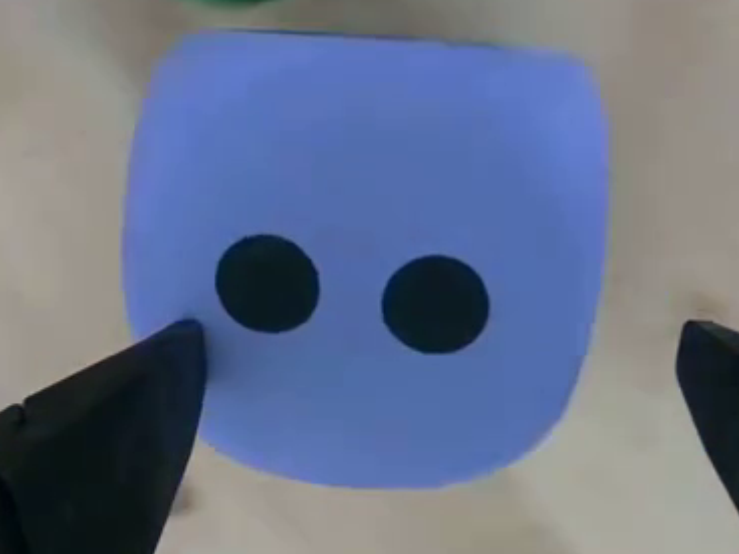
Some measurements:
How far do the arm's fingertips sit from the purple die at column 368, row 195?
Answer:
It measures 3 cm.
